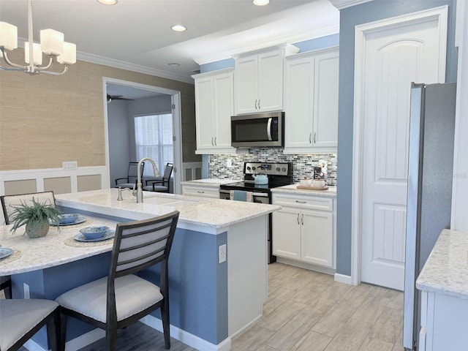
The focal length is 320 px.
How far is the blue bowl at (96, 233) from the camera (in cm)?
210.5
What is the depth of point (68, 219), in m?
2.52
